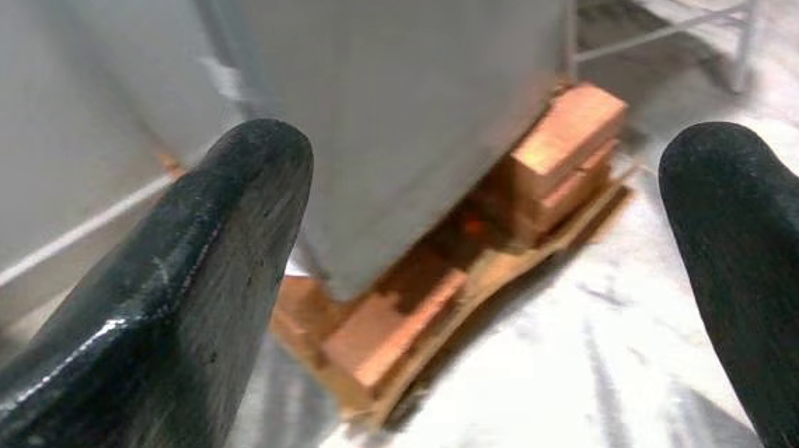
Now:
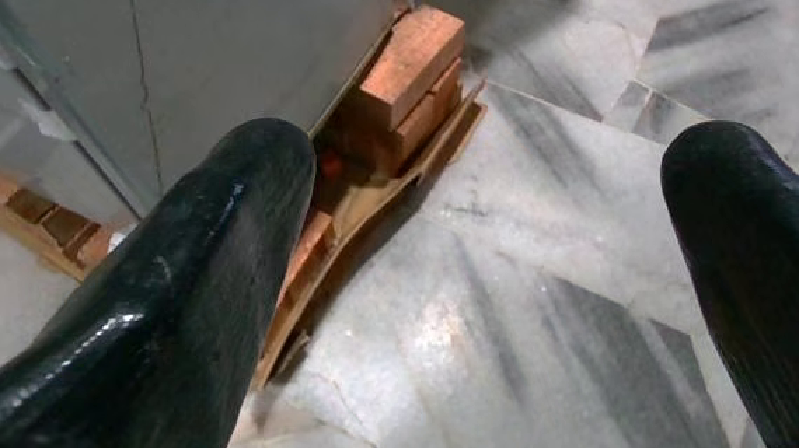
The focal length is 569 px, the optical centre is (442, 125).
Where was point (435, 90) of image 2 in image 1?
[585, 167]
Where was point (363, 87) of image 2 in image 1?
[515, 155]
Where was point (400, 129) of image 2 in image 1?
[545, 200]
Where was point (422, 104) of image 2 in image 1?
[570, 179]
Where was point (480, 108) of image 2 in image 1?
[628, 192]
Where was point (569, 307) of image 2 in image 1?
[704, 428]
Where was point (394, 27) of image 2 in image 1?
[553, 100]
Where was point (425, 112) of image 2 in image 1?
[572, 188]
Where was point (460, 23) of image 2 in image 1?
[620, 103]
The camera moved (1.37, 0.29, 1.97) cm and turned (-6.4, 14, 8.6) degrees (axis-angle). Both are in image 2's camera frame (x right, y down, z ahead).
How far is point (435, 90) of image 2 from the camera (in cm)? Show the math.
Same point in image 1: (585, 167)
Lens distortion: small
With the camera's turn undone = (585, 167) rotated by (6.4, -14, -8.6) degrees = (443, 92)
Shift in x = 443 - 435 = 8 px, too small to triangulate
Depth ≈ 87.5 cm
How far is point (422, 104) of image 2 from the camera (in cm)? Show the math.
Same point in image 1: (570, 179)
Lens distortion: small
With the camera's turn undone = (570, 179) rotated by (6.4, -14, -8.6) degrees = (431, 106)
Shift in x = 431 - 422 = 9 px, too small to triangulate
Depth ≈ 85.8 cm
